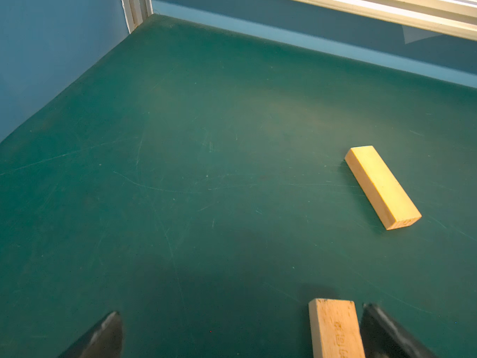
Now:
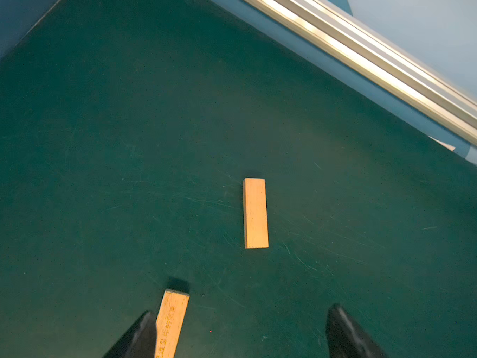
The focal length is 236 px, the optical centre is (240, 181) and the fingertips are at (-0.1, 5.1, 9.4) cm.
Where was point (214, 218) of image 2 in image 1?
[329, 200]
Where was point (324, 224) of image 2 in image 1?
[463, 187]
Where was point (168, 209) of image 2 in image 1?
[271, 199]
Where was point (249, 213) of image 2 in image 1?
[375, 181]
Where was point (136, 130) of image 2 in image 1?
[208, 129]
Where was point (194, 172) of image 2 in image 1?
[286, 158]
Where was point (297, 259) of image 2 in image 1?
[459, 233]
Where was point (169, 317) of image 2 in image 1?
[340, 341]
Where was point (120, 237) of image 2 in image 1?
[221, 241]
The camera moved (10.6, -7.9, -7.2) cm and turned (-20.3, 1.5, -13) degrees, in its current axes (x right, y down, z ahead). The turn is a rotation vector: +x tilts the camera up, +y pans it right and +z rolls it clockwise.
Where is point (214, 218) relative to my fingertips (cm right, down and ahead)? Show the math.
Same point in image 1: (329, 200)
Lens distortion: small
With the camera's turn undone = (329, 200) rotated by (20.3, -1.5, 13) degrees = (327, 135)
Disparity in x = 327 - 214 = 113 px
Pixels from centre = 327 - 240 = 87 px
Depth = (focal length * move right - pixels from centre * move ahead) / disparity = (236 * 10.6 - 87 * (-7.2)) / 113 = (2501.6 - (-626.4)) / 113 = 3128 / 113 = 27.7 cm
Right of the camera: about -3.1 cm
Down from the camera: about 4.0 cm
From the fingertips = (right, down, depth) - fingertips = (-3.1, 4.0, 27.7) - (-0.1, 5.1, 9.4) = (-3.0, -1.1, 18.3) cm
Between the fingers? no
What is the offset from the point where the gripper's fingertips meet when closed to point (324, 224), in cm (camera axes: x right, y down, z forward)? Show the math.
Same point in image 1: (463, 187)
Lens distortion: small
With the camera's turn undone = (463, 187) rotated by (20.3, -1.5, 13) degrees = (458, 153)
Disparity in x = 458 - 324 = 134 px
Pixels from centre = 458 - 240 = 218 px
Depth = (focal length * move right - pixels from centre * move ahead) / disparity = (236 * 10.6 - 218 * (-7.2)) / 134 = (2501.6 - (-1569.6)) / 134 = 4071.2 / 134 = 30.4 cm
Right of the camera: about 10.8 cm
Down from the camera: about 5.1 cm
From the fingertips = (right, down, depth) - fingertips = (10.8, 5.1, 30.4) - (-0.1, 5.1, 9.4) = (10.9, 0.0, 21.0) cm
Between the fingers? no
